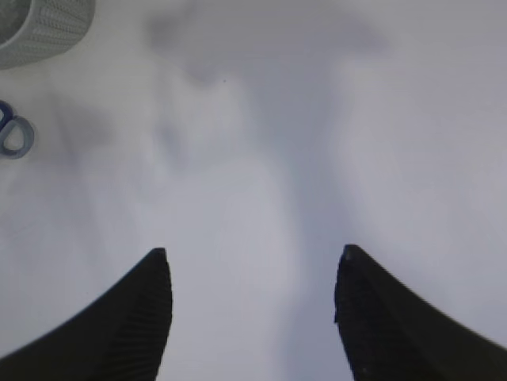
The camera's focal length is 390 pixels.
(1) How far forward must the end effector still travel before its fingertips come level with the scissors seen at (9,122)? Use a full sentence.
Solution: The along-axis distance from the fingertips to the scissors seen at (9,122) works out to 8.3 inches.
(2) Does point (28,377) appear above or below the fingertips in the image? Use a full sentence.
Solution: In the image, point (28,377) is below the fingertips.
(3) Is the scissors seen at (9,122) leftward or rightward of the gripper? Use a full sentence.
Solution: To line up with the scissors seen at (9,122), the gripper must shift left.
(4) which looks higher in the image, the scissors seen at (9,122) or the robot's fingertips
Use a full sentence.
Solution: The scissors seen at (9,122) is higher in the image.
